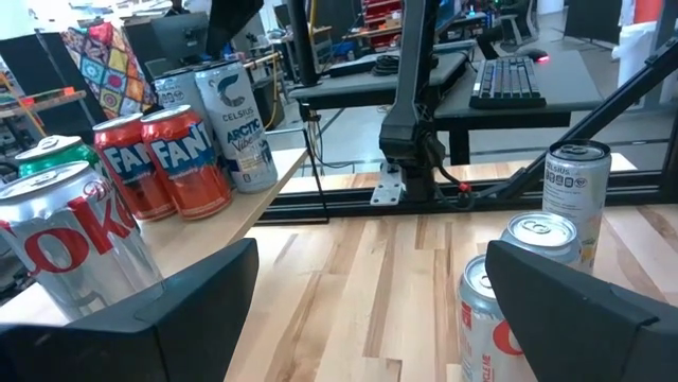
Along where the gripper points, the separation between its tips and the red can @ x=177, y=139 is 25.7 centimetres.
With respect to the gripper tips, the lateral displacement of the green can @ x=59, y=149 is 27.2 centimetres left.
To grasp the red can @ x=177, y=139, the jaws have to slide left.
